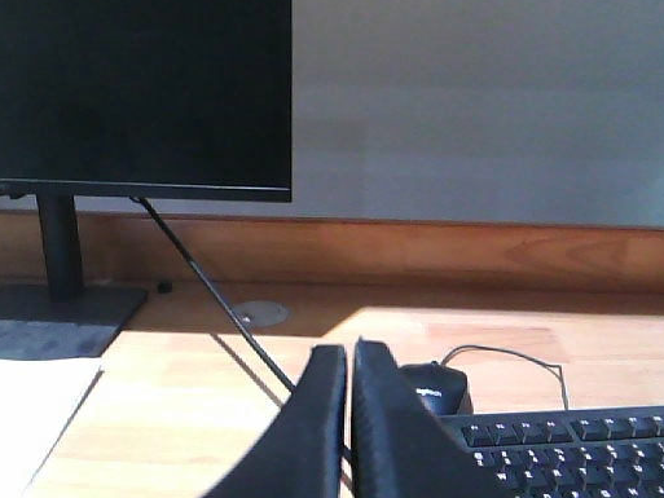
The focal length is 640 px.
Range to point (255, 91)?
about 564 millimetres
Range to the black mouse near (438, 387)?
about 533 millimetres
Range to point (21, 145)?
about 588 millimetres
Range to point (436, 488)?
about 73 millimetres
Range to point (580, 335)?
about 694 millimetres
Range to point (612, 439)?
about 477 millimetres
